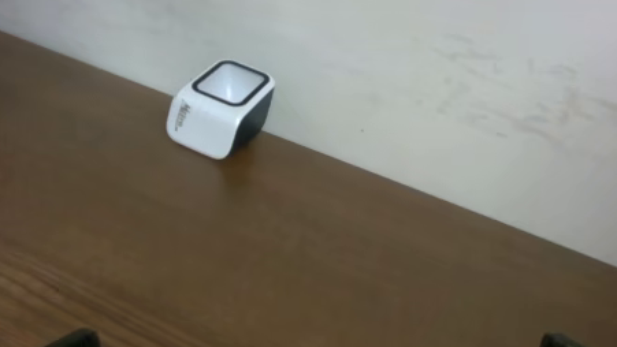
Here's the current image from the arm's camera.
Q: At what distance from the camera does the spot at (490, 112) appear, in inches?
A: 22.2
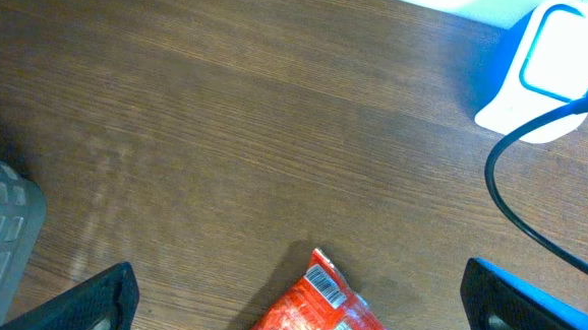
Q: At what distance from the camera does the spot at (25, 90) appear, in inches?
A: 14.9
